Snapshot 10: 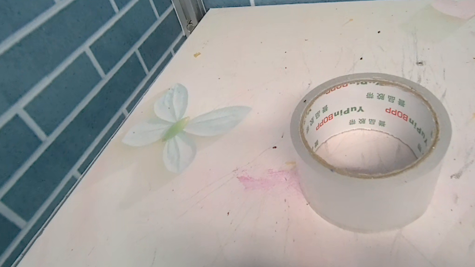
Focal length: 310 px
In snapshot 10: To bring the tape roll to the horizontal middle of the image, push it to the left.
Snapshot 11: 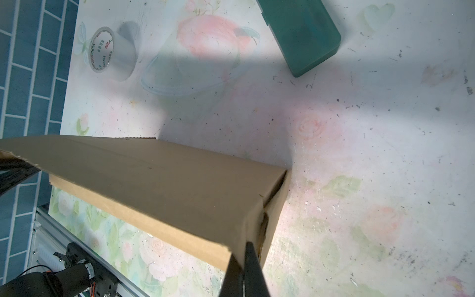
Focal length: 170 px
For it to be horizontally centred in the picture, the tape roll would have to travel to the right.
